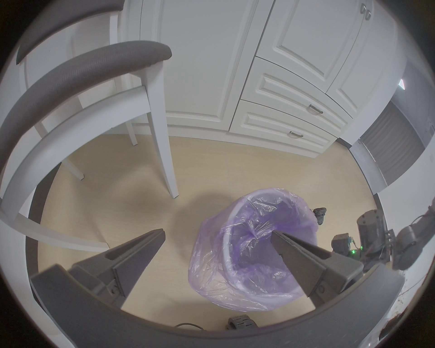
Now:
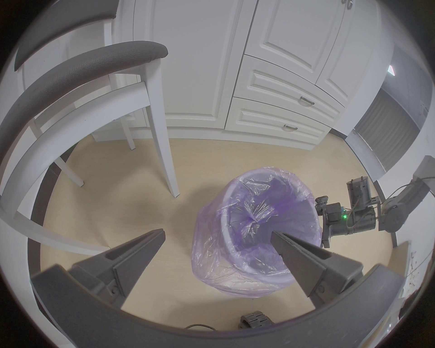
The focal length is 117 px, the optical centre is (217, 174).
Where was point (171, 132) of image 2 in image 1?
[172, 131]
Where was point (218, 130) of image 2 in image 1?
[222, 131]
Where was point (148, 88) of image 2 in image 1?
[148, 93]
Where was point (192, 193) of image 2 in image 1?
[191, 195]
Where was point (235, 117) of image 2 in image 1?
[241, 120]
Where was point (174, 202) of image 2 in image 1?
[172, 203]
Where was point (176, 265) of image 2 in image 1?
[171, 265]
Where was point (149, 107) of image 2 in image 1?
[149, 112]
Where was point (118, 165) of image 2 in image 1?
[119, 160]
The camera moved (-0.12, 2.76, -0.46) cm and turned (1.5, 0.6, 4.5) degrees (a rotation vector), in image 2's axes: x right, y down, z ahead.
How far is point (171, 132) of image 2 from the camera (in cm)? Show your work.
In image 1: (172, 131)
Lens distortion: small
With the camera's turn undone = (172, 131) rotated by (-1.5, -0.6, -4.5) degrees = (168, 138)
Parallax in y = 138 - 132 = 6 px, too small to triangulate
Depth by eye ≈ 58.4 cm
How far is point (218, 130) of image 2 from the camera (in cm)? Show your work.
In image 1: (222, 131)
Lens distortion: small
With the camera's turn undone = (222, 131) rotated by (-1.5, -0.6, -4.5) degrees = (217, 134)
Parallax in y = 134 - 130 = 4 px, too small to triangulate
Depth by eye ≈ 61.4 cm
